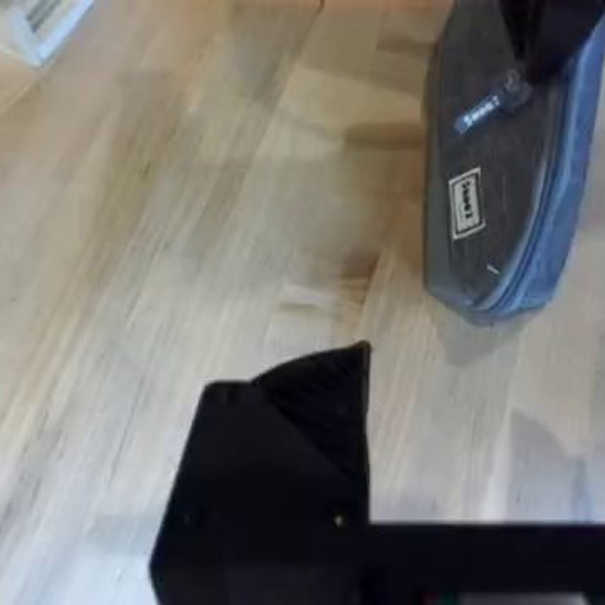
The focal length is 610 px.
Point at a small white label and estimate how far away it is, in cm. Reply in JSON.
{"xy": [464, 185], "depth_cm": 33.5}
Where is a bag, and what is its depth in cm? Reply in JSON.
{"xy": [508, 162], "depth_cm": 30.5}
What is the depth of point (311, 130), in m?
0.377
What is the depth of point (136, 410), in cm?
31.9
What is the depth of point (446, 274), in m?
0.344
